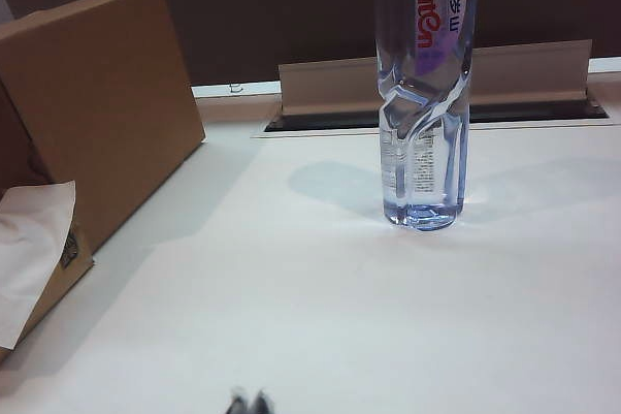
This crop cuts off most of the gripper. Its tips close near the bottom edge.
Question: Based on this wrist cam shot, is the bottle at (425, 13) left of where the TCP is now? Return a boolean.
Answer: False

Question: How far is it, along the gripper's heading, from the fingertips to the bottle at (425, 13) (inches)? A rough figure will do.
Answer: 9 inches or so.

